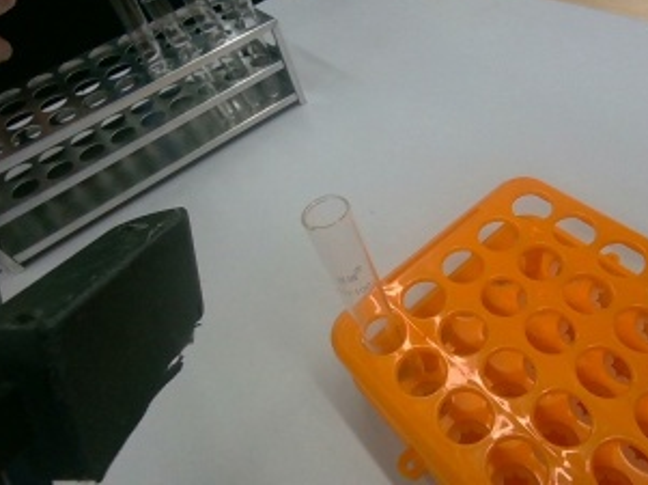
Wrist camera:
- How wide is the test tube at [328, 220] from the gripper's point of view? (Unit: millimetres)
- Approx. 13mm
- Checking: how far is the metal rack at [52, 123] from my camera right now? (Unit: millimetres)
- Approx. 303mm
